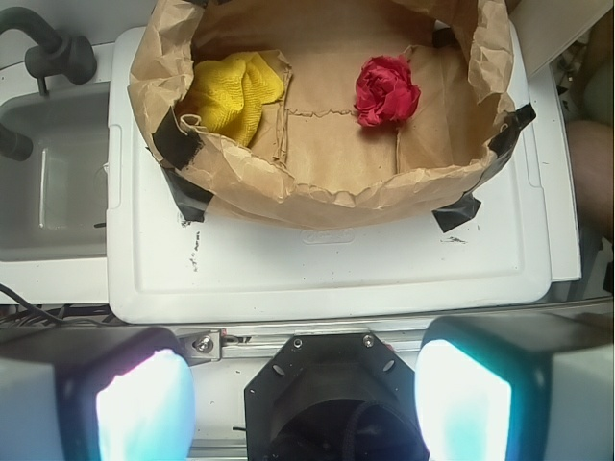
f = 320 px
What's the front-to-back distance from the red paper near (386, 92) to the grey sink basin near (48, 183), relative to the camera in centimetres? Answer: 6.8 cm
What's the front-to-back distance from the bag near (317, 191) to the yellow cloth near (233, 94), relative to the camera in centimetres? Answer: 9.0 cm
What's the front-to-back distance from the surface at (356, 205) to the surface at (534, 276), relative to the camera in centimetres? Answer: 11.3 cm
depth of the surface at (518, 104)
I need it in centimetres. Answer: 29.1 cm
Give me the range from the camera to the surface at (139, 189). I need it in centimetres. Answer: 29.7 cm
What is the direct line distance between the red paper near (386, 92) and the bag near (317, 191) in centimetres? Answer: 14.8 cm
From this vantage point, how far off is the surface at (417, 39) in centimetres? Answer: 29.5 cm
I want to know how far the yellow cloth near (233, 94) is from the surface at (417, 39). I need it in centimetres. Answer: 18.9 cm
